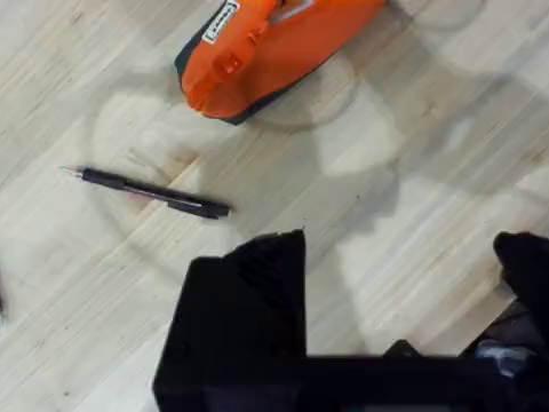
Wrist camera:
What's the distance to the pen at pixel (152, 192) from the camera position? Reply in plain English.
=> Looks like 38.4 cm.
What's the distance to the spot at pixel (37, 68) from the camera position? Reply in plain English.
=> Looks like 36.1 cm.
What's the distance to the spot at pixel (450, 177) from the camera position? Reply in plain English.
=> Looks like 42.5 cm.
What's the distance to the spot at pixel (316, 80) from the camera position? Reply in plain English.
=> Looks like 39.1 cm.
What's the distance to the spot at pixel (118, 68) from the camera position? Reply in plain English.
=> Looks like 36.9 cm.
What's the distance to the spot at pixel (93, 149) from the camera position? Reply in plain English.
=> Looks like 37.7 cm.
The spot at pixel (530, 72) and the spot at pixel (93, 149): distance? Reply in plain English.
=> roughly 43.4 cm
